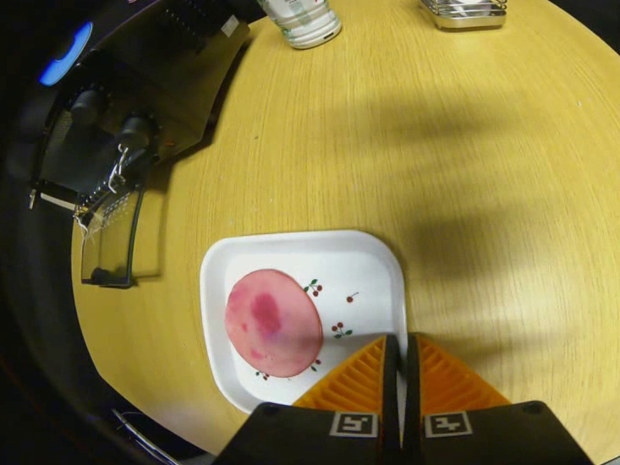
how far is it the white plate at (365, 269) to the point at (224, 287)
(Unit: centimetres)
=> approximately 11.8 cm
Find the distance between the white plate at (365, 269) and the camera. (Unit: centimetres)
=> approximately 16.6 cm
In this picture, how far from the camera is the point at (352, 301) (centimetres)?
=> approximately 16.5 cm
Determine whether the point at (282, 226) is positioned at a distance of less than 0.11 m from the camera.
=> no
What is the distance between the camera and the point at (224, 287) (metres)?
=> approximately 0.213 m
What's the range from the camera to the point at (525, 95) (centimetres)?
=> approximately 13.1 cm
